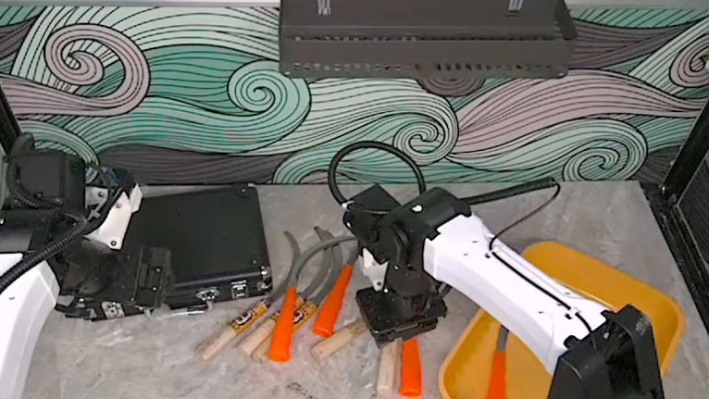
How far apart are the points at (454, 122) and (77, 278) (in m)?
0.75
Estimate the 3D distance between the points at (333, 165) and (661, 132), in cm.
68.9
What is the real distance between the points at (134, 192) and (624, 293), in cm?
73.2
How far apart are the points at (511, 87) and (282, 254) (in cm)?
47.4
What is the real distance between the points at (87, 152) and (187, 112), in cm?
21.4
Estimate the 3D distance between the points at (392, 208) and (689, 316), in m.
0.59
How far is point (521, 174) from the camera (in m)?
1.27
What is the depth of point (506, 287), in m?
0.61
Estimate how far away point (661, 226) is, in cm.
119.7
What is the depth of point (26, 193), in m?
0.62
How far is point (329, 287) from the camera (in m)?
1.09
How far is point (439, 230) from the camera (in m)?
0.67
